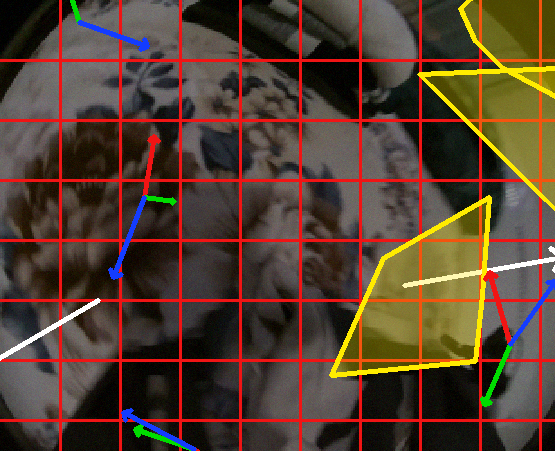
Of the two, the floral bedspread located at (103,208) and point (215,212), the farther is point (215,212).
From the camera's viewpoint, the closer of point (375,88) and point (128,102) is point (128,102).
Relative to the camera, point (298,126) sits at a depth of 20.0 centimeters.
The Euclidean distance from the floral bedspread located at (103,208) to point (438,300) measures 59.3 centimeters.
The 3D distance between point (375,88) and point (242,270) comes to 26.9 centimeters.
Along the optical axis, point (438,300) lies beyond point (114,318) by 28.7 centimeters.
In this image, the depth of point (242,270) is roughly 14.9 centimeters.
